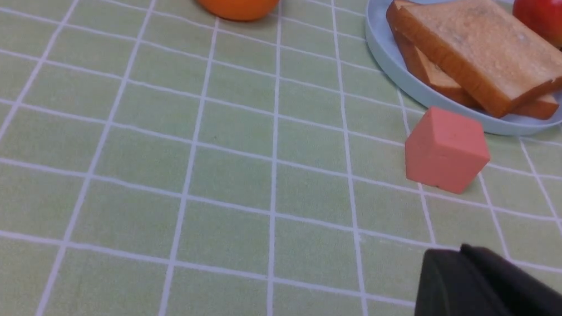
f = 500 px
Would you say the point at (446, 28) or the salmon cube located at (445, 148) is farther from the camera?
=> point at (446, 28)
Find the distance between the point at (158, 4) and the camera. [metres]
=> 0.360
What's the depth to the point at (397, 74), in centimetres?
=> 37.3
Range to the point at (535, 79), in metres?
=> 0.380
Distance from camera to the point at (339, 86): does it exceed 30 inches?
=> No
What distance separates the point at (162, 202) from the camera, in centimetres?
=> 24.8
